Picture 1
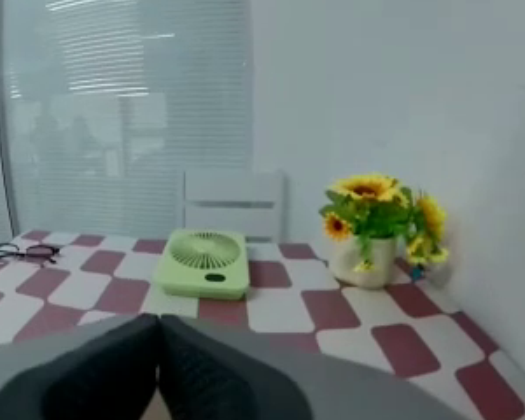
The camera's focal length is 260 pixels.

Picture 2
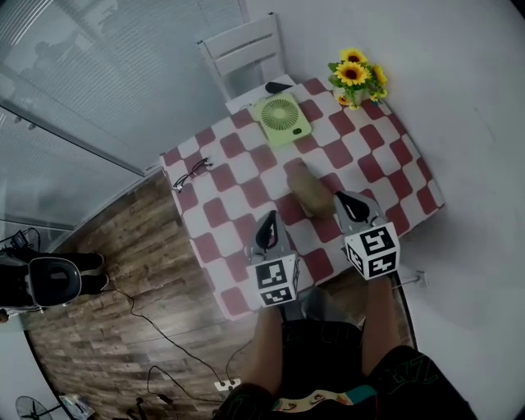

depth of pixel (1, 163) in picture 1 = 30 in
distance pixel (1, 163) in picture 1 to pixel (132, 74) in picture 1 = 29 in
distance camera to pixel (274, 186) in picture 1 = 36 in
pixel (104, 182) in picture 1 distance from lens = 34 in
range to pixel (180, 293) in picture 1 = 13 in
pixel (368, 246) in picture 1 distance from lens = 15 in
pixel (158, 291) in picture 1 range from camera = 14 in
